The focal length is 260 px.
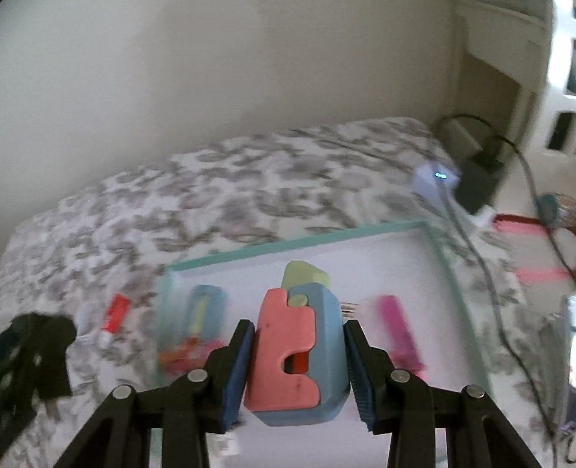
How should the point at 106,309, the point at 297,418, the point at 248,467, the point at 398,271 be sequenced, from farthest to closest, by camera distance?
the point at 106,309
the point at 398,271
the point at 248,467
the point at 297,418

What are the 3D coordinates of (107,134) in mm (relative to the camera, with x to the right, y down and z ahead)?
(-403, -232, 451)

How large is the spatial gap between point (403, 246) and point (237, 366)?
23.4 cm

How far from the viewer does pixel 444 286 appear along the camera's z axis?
0.222 metres

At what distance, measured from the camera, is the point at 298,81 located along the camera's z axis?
0.427 meters

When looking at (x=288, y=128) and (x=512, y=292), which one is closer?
(x=512, y=292)

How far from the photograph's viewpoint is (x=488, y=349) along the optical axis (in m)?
0.179

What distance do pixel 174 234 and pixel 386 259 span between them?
0.271 m

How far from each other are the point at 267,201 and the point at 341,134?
195 mm

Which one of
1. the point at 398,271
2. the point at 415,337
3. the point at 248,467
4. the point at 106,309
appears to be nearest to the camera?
the point at 248,467

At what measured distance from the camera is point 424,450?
4.0cm

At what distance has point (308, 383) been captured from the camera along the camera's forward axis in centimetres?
8.2

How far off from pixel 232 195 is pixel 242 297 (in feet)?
0.521

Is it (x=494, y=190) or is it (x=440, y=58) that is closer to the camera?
(x=494, y=190)

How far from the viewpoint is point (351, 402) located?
0.180 m

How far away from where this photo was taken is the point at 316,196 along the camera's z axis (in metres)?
0.331

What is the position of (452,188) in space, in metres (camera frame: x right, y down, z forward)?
(0.203, -0.061, 0.274)

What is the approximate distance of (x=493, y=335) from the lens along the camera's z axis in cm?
18.7

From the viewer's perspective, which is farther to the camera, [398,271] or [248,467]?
[398,271]

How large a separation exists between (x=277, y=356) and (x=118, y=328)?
27.5 cm

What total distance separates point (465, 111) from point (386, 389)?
0.547 m

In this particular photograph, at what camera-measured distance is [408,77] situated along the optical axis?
408 mm

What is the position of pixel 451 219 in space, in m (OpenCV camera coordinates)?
(0.201, -0.023, 0.276)
